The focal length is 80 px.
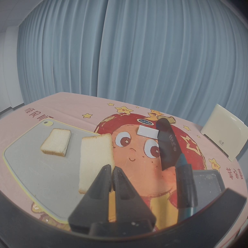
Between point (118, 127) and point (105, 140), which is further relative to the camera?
point (118, 127)

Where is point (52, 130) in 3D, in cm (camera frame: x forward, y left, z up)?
(16.7, 18.1, -1.8)

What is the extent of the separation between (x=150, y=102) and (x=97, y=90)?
0.613 metres

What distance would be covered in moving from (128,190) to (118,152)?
0.128 m

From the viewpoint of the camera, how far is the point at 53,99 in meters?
0.379

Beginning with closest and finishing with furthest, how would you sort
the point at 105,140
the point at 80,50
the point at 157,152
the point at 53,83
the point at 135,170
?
the point at 105,140
the point at 135,170
the point at 157,152
the point at 80,50
the point at 53,83

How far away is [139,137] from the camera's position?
23.6 centimetres

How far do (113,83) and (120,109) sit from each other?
0.640m

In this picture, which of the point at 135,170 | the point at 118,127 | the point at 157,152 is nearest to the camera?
the point at 135,170

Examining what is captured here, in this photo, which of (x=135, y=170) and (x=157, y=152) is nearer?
(x=135, y=170)

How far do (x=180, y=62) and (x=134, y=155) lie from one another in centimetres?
93.6

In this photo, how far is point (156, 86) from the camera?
2.583 feet

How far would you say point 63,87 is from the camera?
1027 millimetres

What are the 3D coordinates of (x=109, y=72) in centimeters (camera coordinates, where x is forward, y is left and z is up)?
(82.6, 15.2, 57.1)

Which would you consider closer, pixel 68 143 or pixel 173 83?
pixel 68 143

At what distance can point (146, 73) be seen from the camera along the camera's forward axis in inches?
29.40

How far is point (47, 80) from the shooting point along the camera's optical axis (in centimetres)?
100.2

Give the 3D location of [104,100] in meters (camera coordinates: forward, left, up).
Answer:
(0.443, 0.106, 0.130)

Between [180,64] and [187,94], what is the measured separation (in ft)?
1.008

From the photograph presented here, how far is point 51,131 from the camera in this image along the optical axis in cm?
16.5

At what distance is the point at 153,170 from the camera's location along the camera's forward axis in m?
0.156

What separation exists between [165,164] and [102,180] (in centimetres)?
14.3

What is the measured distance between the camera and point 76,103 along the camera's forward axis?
36.2 centimetres
